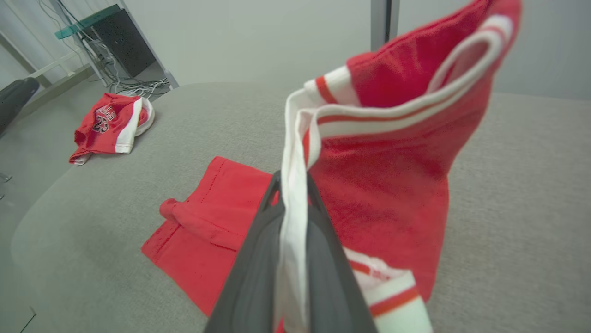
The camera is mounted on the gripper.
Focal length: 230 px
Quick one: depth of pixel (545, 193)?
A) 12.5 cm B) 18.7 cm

B

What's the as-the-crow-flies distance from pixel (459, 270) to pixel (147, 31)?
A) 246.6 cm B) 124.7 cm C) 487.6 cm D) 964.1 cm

B

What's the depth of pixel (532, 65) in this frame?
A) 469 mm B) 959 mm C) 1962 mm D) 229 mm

A

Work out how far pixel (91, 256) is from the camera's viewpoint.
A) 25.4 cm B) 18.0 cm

A

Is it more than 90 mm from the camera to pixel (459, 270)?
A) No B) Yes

B

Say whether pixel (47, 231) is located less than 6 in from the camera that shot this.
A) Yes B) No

B

